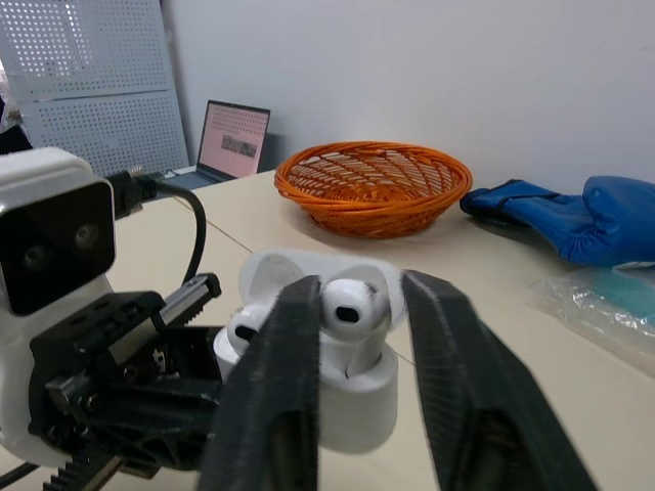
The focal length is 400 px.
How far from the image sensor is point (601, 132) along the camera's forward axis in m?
0.530

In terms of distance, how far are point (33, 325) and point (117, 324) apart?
0.026 m

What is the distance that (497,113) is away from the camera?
24.69 inches

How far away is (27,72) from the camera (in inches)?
45.35

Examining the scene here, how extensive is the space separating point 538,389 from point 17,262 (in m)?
0.142

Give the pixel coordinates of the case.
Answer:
[358,404]

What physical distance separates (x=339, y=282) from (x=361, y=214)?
0.420 m

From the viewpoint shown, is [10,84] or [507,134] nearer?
[507,134]

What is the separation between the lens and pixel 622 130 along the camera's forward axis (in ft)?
1.677

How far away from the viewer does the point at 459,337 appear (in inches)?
2.68

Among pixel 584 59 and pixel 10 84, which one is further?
pixel 10 84

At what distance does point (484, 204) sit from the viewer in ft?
1.912

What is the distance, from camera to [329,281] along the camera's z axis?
11.1 centimetres

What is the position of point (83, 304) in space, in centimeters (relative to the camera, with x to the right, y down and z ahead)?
(-9.2, 2.2, 14.7)

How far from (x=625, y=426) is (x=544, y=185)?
393mm

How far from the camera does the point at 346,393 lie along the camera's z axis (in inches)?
4.25

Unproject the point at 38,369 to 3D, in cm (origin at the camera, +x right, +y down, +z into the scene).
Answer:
(-9.8, 4.2, 13.4)

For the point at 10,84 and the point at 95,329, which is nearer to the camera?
the point at 95,329
